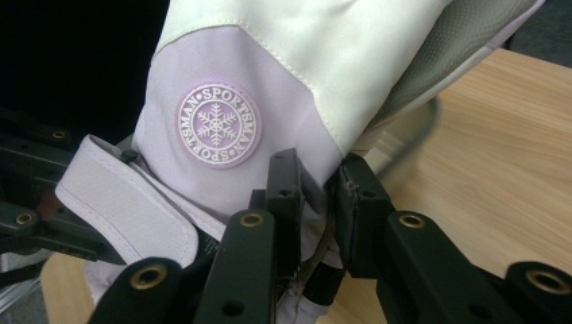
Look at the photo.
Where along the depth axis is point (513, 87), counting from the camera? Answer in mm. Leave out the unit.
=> 326
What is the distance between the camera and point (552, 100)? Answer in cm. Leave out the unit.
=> 30.5
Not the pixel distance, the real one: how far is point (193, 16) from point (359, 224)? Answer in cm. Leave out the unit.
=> 8.1
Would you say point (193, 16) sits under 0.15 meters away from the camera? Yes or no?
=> yes
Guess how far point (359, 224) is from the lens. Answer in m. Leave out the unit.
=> 0.078
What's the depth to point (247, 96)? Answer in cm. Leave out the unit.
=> 9.2
